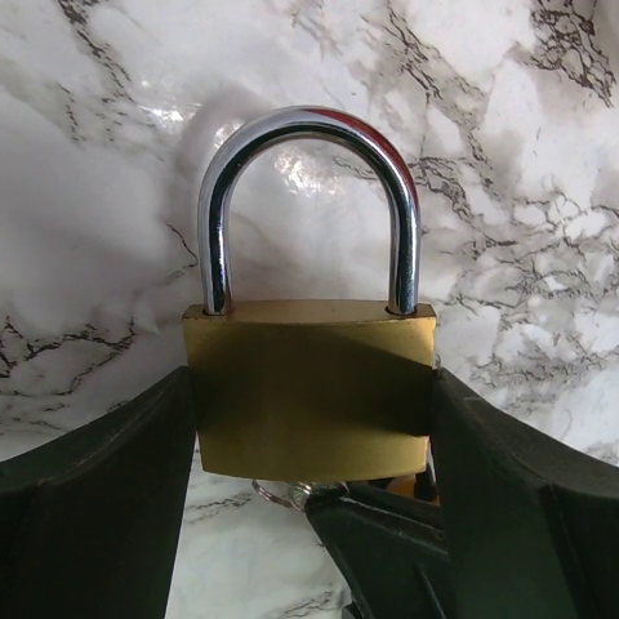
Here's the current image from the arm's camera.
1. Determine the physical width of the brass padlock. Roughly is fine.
0.05 meters.
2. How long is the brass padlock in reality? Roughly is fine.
0.10 meters.
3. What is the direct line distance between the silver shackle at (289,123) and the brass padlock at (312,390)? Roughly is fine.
0.07 meters.
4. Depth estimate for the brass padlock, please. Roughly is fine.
0.13 meters.
